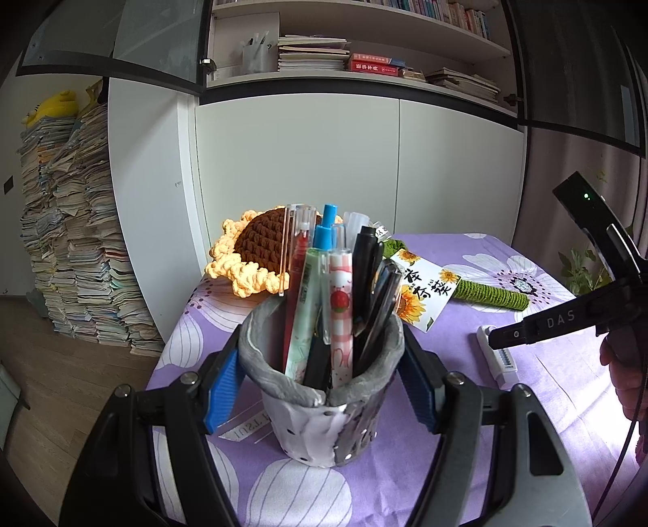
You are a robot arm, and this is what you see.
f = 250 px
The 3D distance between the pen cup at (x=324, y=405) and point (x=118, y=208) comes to 72.5 cm.
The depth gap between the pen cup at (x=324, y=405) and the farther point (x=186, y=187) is 44.7 cm.
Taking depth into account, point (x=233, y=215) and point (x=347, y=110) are 40.2 cm apart.
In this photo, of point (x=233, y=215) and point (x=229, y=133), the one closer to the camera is point (x=229, y=133).
